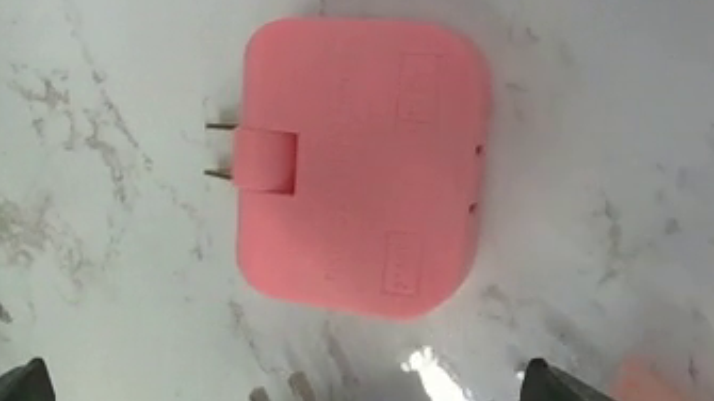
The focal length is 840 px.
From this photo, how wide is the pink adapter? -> 5.9 cm
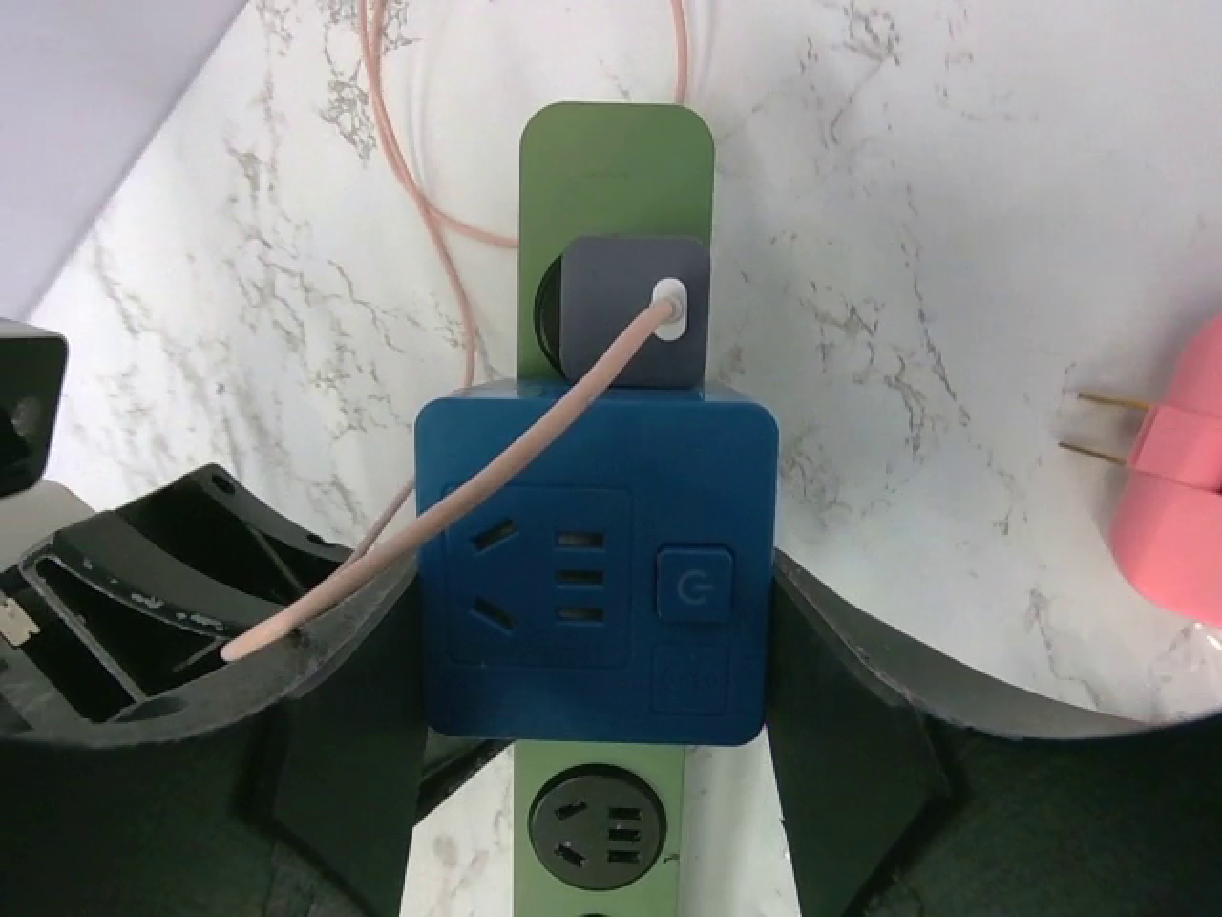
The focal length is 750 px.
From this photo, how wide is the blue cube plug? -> 5.7 cm
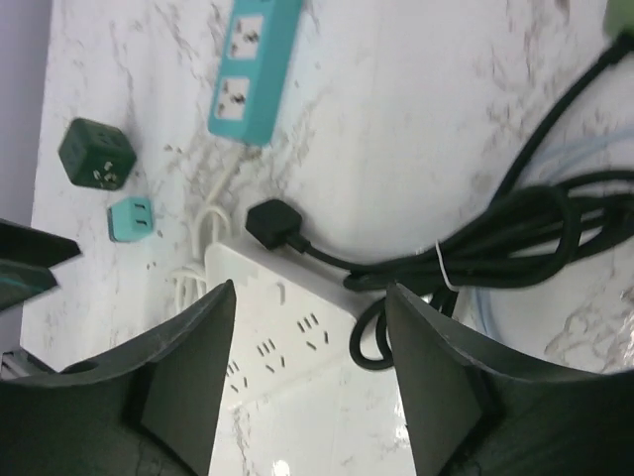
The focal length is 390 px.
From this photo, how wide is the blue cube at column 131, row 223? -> 4.5 cm
